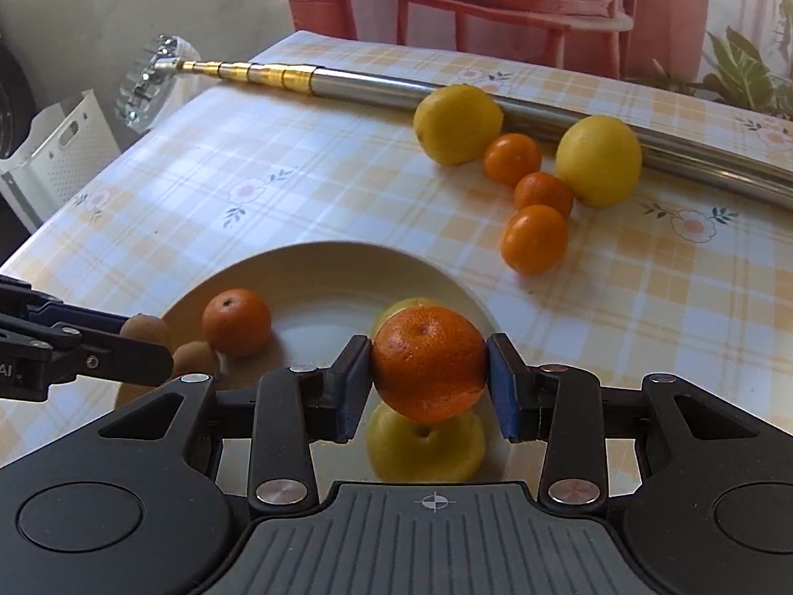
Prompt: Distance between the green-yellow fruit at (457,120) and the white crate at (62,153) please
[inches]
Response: About 42 in

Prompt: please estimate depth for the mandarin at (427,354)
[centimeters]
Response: About 13 cm

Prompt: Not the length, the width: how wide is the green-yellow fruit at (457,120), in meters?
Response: About 0.06 m

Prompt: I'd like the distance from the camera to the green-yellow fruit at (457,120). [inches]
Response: About 13 in

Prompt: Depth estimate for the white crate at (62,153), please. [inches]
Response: About 36 in

